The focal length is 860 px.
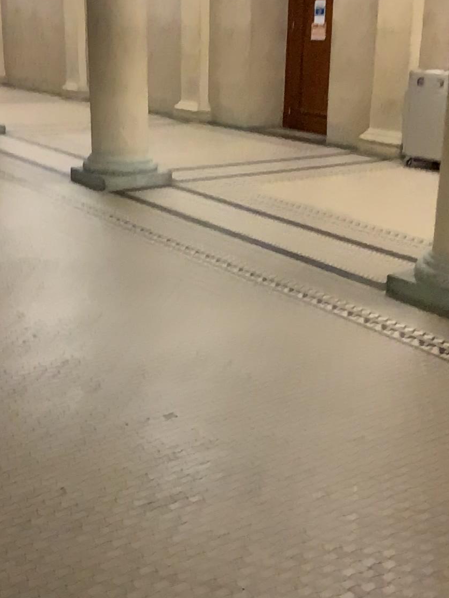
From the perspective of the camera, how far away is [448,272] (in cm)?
451

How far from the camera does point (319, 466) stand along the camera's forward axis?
297 cm

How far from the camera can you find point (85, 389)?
3.50 m

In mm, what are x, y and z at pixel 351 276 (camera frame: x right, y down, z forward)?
(741, -130, 5001)

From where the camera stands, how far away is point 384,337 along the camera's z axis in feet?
13.7

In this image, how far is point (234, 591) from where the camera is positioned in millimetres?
2322

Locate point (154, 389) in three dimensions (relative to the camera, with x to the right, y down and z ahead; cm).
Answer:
(-29, 37, 352)

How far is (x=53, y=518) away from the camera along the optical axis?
262cm

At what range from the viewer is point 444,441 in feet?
10.4

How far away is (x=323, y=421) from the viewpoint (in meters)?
3.30

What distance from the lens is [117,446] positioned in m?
3.07
